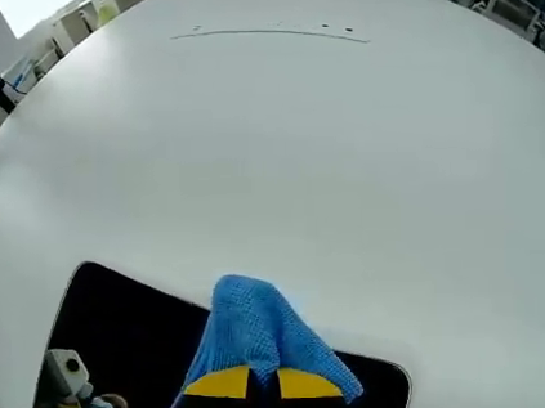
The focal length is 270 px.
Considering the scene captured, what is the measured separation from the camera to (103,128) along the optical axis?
248 millimetres

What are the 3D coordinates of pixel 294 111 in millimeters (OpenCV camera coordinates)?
(20, -80, 224)

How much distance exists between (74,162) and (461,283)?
352 mm

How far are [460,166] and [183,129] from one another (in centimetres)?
23.8

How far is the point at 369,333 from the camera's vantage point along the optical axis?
0.428ft

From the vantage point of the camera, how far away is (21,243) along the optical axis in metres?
0.183

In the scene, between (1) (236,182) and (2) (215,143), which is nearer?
(1) (236,182)

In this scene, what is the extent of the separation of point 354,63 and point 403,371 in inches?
11.38

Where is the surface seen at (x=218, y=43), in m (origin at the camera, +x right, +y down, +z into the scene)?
(-0.066, -0.221, 0.317)

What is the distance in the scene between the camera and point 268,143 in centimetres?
20.6

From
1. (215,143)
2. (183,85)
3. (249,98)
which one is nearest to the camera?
(215,143)

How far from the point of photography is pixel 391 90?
0.238m

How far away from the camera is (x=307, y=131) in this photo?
0.210 meters

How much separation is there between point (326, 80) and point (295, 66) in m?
0.041

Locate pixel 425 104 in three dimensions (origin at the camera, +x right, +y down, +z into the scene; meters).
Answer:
(0.152, -0.104, 0.227)

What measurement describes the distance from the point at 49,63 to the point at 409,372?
4915mm

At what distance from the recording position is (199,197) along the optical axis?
18.5cm

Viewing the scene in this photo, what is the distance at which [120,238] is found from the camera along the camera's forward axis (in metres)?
0.173

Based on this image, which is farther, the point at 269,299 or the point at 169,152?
the point at 169,152

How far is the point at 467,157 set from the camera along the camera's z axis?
19.2cm

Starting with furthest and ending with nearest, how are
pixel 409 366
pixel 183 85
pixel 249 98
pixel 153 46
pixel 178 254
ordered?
pixel 153 46 → pixel 183 85 → pixel 249 98 → pixel 178 254 → pixel 409 366

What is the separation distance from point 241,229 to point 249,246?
0.013 m

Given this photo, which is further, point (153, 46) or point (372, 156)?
point (153, 46)
